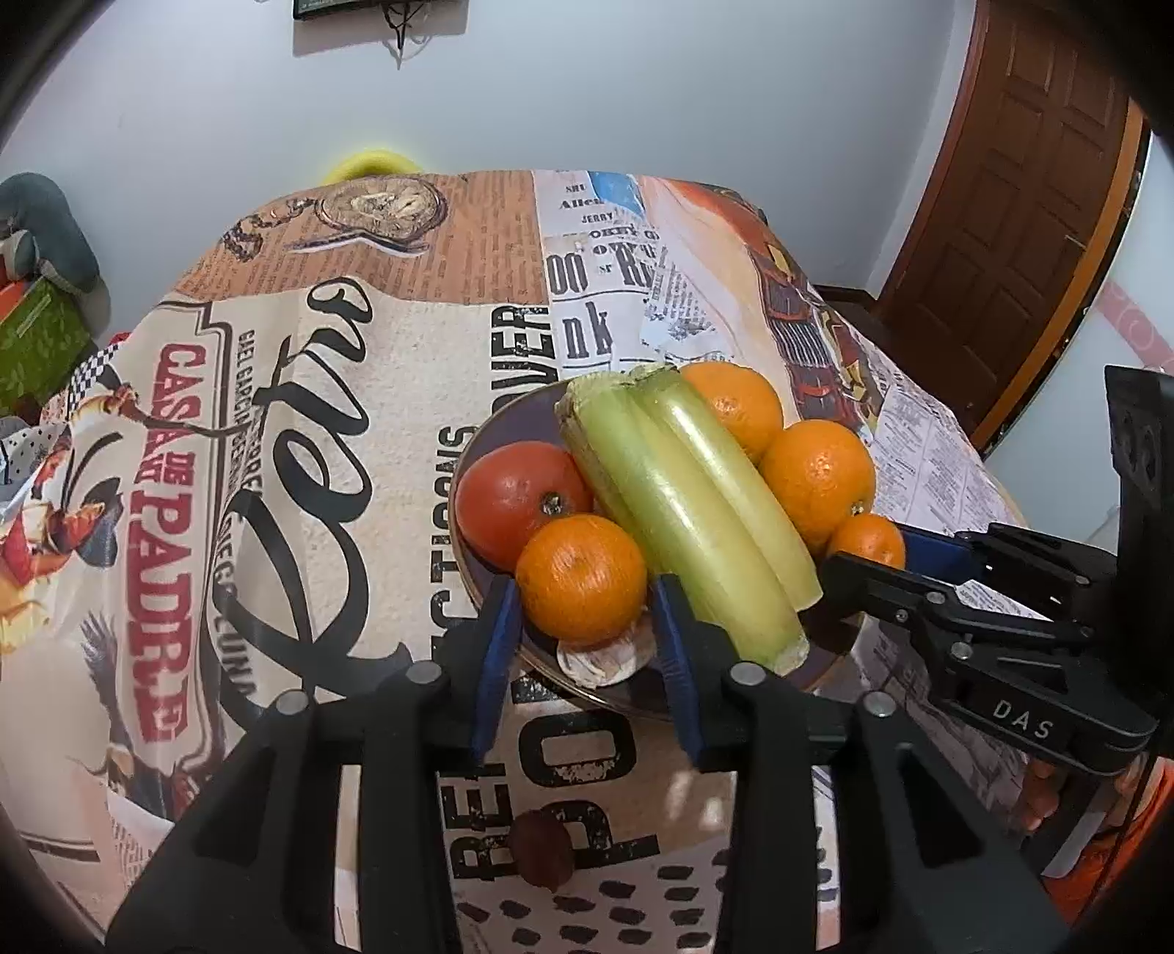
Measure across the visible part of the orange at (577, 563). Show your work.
True size ≈ 3.7 cm
Edge pixels: (565, 517), (600, 642)
Size in the image = sqrt((600 - 565)^2 + (642 - 517)^2) = 130 px
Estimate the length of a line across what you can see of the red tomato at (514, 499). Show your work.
True size ≈ 4.5 cm
Edge pixels: (465, 538), (570, 456)
Size in the image = sqrt((570 - 465)^2 + (538 - 456)^2) = 133 px
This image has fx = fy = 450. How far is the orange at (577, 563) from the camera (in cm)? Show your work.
Distance from the camera = focal length * true size / size in the image = 450 * 3.7 / 130 = 12.8 cm
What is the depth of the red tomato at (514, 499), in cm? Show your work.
Distance from the camera = focal length * true size / size in the image = 450 * 4.5 / 133 = 15.2 cm
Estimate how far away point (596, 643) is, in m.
0.130
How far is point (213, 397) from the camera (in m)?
0.204
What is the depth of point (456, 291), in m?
0.307
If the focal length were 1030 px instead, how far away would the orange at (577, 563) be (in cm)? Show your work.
Distance from the camera = focal length * true size / size in the image = 1030 * 3.7 / 130 = 29.3 cm
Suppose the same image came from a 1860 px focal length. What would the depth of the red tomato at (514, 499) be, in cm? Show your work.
Distance from the camera = focal length * true size / size in the image = 1860 * 4.5 / 133 = 62.9 cm
